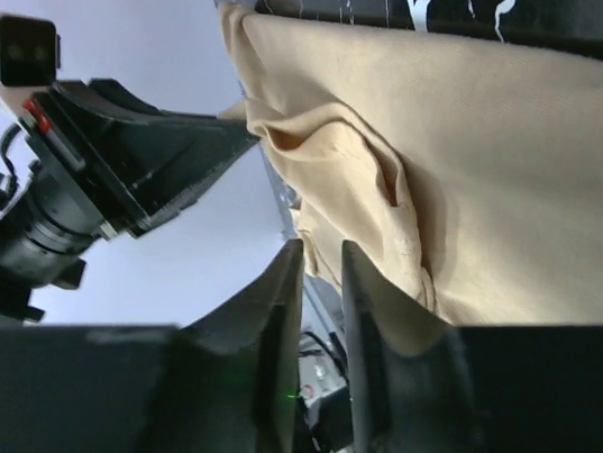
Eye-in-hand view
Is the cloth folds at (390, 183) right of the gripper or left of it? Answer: right
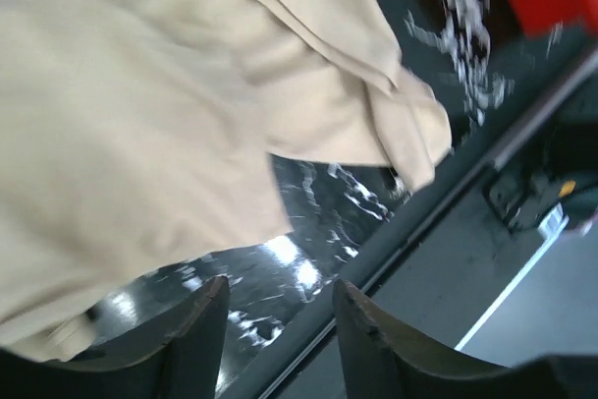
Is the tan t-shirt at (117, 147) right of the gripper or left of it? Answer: left
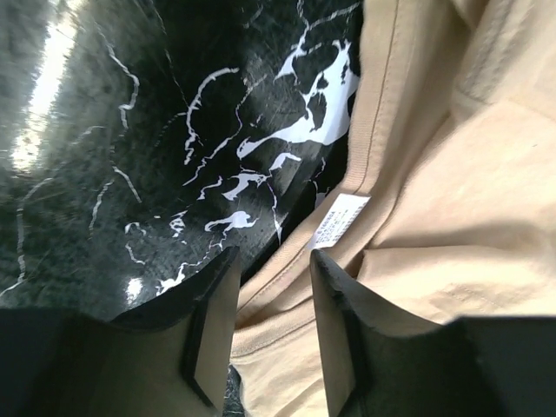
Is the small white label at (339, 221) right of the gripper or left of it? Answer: right
